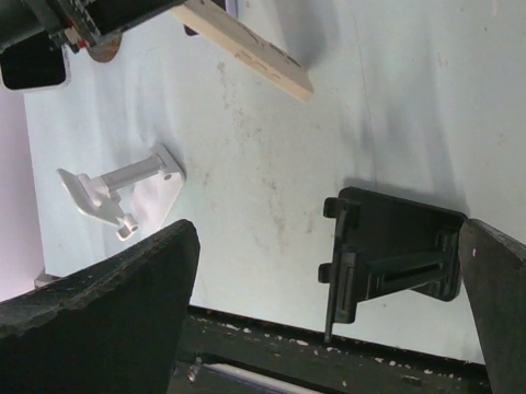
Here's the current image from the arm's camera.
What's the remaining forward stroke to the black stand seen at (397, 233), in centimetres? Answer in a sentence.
The black stand seen at (397, 233) lies ahead of the gripper tips, along the gripper axis, by 11.5 centimetres.
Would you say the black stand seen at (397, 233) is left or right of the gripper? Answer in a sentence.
To bring the tool in line with the black stand seen at (397, 233), nudge it right.
